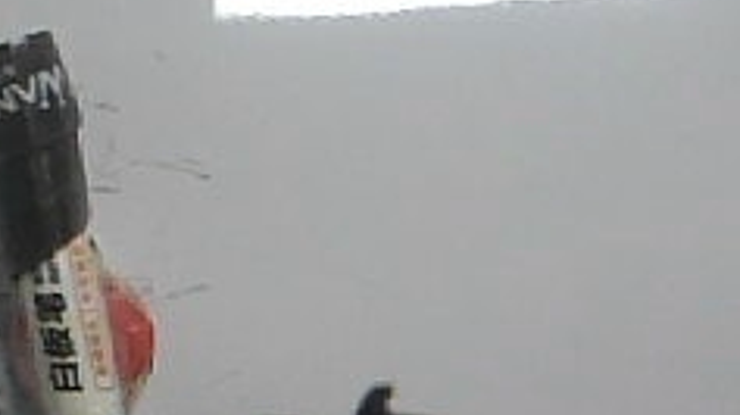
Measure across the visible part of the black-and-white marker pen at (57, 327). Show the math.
Actual size ≈ 1.6 cm
Endpoints: (29, 334), (108, 317)
Size in the image = √((108 − 29)² + (334 − 317)²) = 81 px
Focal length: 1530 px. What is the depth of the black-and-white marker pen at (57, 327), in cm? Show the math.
Depth = focal length × actual size / size in the image = 1530 × 1.6 / 81 = 30.2 cm
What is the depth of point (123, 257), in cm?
33.6
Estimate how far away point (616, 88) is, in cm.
34.9
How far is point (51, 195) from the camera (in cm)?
30.6
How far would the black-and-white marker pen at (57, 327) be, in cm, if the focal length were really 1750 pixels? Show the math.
Depth = focal length × actual size / size in the image = 1750 × 1.6 / 81 = 34.6 cm
